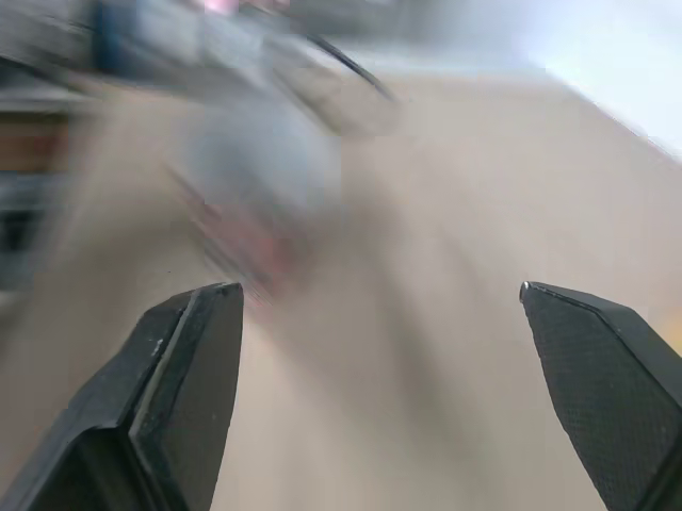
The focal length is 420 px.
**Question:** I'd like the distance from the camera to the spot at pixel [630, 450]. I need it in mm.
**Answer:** 65 millimeters

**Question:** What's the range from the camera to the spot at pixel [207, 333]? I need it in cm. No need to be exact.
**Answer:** 7 centimeters

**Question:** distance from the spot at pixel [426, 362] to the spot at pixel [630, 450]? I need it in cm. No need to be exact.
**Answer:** 23 centimeters

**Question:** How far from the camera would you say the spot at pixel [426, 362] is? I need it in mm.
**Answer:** 287 millimeters

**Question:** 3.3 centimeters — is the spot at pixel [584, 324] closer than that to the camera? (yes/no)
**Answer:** No

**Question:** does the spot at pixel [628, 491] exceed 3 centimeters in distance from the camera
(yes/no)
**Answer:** Yes

